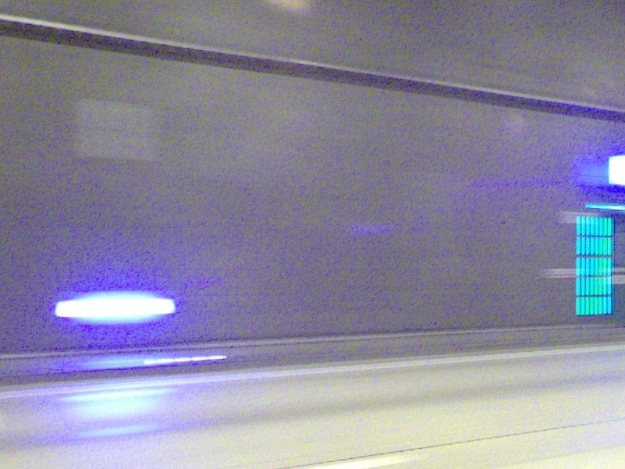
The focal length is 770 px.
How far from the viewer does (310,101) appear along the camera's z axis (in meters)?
11.3

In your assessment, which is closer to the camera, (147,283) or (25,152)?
(25,152)

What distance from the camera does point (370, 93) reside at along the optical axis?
39.0 ft

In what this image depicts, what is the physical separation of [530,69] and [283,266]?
20.2 feet

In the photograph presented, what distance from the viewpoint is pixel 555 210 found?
1402 cm

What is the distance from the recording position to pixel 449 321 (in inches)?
499

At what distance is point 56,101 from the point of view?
371 inches

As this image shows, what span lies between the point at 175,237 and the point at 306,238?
203 centimetres

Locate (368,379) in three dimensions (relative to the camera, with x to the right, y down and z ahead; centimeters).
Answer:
(61, 152, 838)

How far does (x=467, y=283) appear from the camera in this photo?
12.9 meters

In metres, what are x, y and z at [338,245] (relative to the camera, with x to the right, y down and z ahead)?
(0.38, 0.16, 11.53)

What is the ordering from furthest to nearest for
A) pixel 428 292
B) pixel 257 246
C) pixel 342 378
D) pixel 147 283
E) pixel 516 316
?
pixel 516 316
pixel 428 292
pixel 257 246
pixel 147 283
pixel 342 378

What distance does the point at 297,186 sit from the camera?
11.1 metres

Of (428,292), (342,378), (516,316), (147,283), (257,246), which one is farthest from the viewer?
(516,316)

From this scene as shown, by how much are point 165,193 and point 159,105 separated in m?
1.10

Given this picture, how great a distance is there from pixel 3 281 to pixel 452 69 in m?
7.77

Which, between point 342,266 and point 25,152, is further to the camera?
point 342,266

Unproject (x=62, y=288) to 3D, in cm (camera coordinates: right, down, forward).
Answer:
(-308, 64, 939)

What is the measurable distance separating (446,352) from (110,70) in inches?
225

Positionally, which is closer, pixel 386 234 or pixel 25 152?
pixel 25 152

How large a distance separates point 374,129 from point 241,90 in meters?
2.36

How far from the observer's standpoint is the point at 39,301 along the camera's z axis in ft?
30.3

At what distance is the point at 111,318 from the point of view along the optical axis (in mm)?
9677
